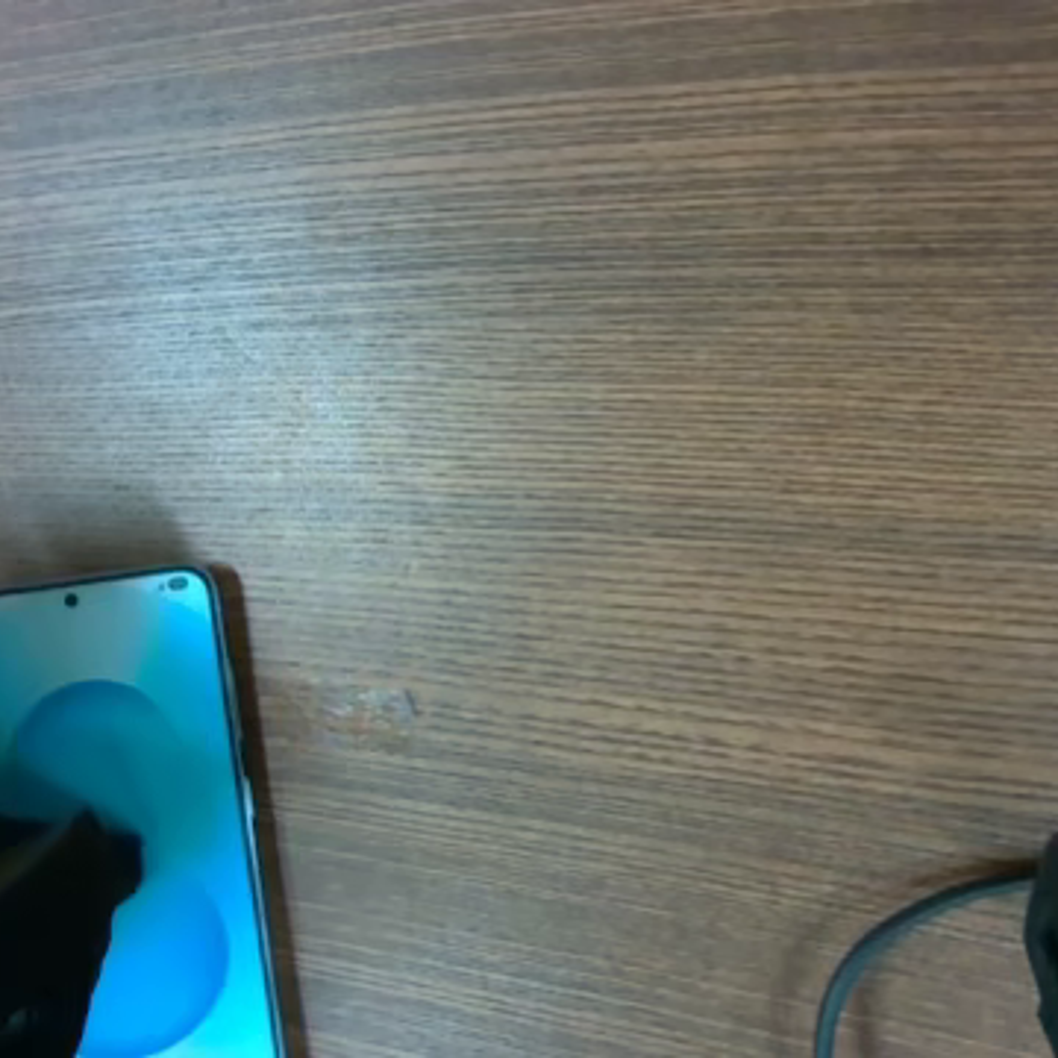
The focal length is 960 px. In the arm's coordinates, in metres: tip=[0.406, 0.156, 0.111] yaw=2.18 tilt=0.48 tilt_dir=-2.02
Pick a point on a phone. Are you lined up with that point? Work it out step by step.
Phone: pixel (83, 686)
Spot straight below the gripper: (712, 679)
Offset right in the picture ~ -0.154 m
Offset up in the picture ~ -0.007 m
Picture right, in the arm's axes = (cos(yaw), sin(yaw)) = (cos(2.18), sin(2.18)) = (-0.572, 0.820)
Picture up, in the arm's axes = (-sin(yaw), cos(yaw)) = (-0.820, -0.572)
Move = offset right * picture right + offset up * picture up = -0.154 * (-0.572, 0.820) + (-0.007) * (-0.820, -0.572) = (0.094, -0.122) m
New position = tip + move = (0.406, 0.156) + (0.094, -0.122) = (0.500, 0.034) m
Length of the move = sqrt(0.094**2 + (-0.122)**2) = 0.154 m
Lined up (within 0.02 m)? 0.154 >= 0.02, so no
